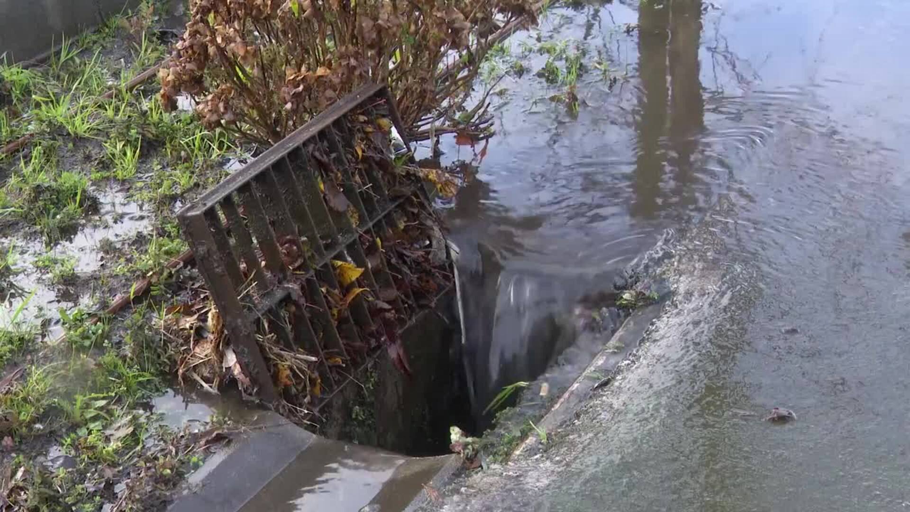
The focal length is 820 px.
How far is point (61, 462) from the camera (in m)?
3.410
